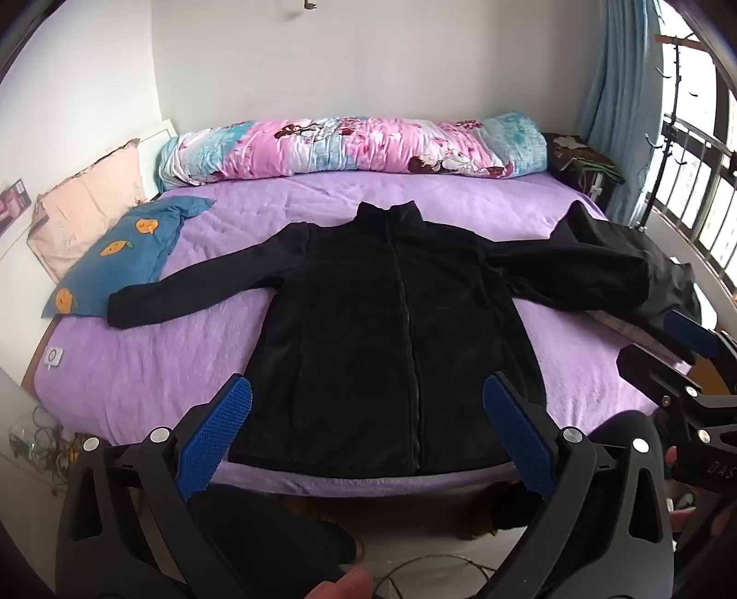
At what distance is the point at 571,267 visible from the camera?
0.548 metres

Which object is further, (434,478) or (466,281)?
(466,281)

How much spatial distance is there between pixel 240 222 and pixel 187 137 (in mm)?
813

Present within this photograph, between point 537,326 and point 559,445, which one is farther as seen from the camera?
point 537,326

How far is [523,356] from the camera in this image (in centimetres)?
47.7

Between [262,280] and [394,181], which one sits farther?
[394,181]

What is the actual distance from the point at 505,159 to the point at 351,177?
72.0 cm

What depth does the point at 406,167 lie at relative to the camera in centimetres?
111.6

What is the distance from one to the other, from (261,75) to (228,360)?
1515 millimetres

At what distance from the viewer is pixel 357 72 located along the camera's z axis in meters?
1.135

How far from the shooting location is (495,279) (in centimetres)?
63.4

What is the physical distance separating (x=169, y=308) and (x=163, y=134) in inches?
51.88

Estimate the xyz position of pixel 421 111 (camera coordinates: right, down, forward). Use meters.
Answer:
(0.307, -1.037, 1.287)

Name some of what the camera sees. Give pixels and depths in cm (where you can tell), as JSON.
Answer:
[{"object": "rolled pink floral quilt", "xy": [350, 148], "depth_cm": 105.9}, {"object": "purple bedsheet", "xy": [184, 369], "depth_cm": 46.7}, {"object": "peach pillow", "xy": [83, 212]}]

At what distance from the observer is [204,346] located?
1.655 ft

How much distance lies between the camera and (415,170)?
112.6cm

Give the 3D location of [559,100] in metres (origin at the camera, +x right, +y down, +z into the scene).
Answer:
(1.192, -1.234, 1.097)

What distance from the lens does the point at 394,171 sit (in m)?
1.136
